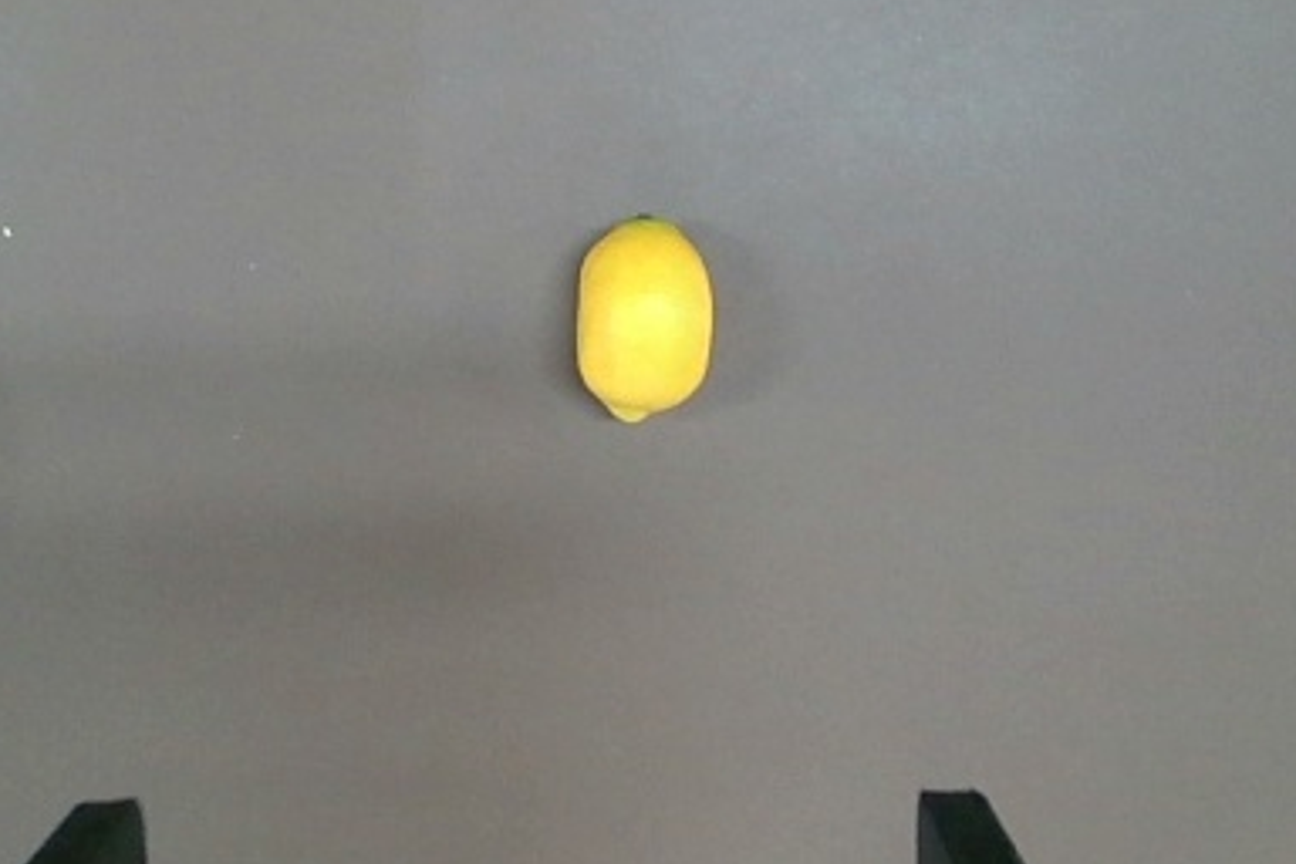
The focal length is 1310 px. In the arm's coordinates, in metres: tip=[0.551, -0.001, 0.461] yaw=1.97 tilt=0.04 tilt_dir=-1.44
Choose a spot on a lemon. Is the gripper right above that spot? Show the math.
Lemon: pixel (646, 322)
Spot straight below the gripper: (618, 381)
Gap right in the picture ≈ 0.012 m
Gap up in the picture ≈ 0.026 m
Picture right, in the arm's axes = (cos(yaw), sin(yaw)) = (cos(1.97), sin(1.97)) = (-0.389, 0.921)
Picture up, in the arm's axes = (-sin(yaw), cos(yaw)) = (-0.921, -0.389)
Move = gap right × picture right + gap up × picture up = 0.012 × (-0.389, 0.921) + 0.026 × (-0.921, -0.389) = (-0.029, 0.001) m
New position = tip + move = (0.551, -0.001) + (-0.029, 0.001) = (0.522, 0.000) m
Length of the move = √((-0.029)² + 0.001²) = 0.029 m
Lined up (within 0.02 m)? 0.029 ≥ 0.02, so no
